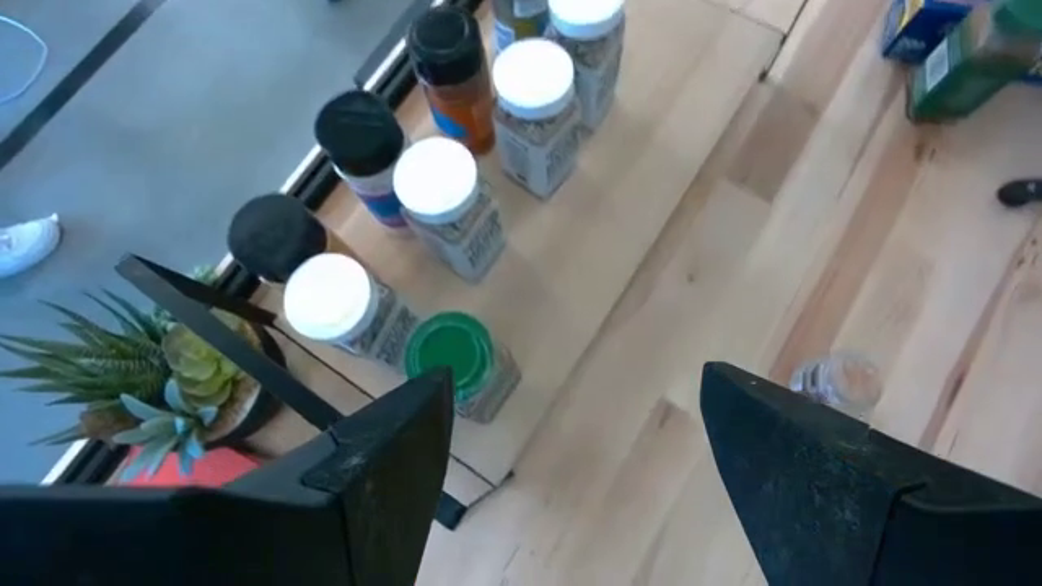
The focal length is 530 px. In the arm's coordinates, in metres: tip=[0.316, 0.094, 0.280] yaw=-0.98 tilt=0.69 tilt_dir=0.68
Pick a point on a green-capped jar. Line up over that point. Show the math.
Green-capped jar: pixel (448, 349)
Spot straight below the gripper: (570, 456)
Offset right in the picture ≈ -0.057 m
Offset up in the picture ≈ 0.041 m
Picture right, in the arm's axes = (cos(yaw), sin(yaw)) = (cos(-0.98), sin(-0.98)) = (0.557, -0.830)
Picture up, in the arm's axes = (-sin(yaw), cos(yaw)) = (0.830, 0.557)
Move = offset right × picture right + offset up × picture up = -0.057 × (0.557, -0.830) + 0.041 × (0.830, 0.557) = (0.002, 0.070) m
New position = tip + move = (0.316, 0.094) + (0.002, 0.070) = (0.318, 0.164) m
Distance to move = √(0.002² + 0.070²) = 0.070 m
Lined up before the move (within 0.02 m)? 0.070 ≥ 0.02, so no
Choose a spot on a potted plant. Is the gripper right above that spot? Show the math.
Potted plant: pixel (165, 375)
Spot straight below the gripper: (570, 456)
Offset right in the picture ≈ -0.257 m
Offset up in the picture ≈ 0.045 m
Picture right, in the arm's axes = (cos(yaw), sin(yaw)) = (cos(-0.98), sin(-0.98)) = (0.557, -0.830)
Picture up, in the arm's axes = (-sin(yaw), cos(yaw)) = (0.830, 0.557)
Move = offset right × picture right + offset up × picture up = -0.257 × (0.557, -0.830) + 0.045 × (0.830, 0.557) = (-0.106, 0.238) m
New position = tip + move = (0.316, 0.094) + (-0.106, 0.238) = (0.210, 0.332) m
Distance to move = √((-0.106)² + 0.238²) = 0.261 m
Lined up (within 0.02 m)? 0.261 ≥ 0.02, so no
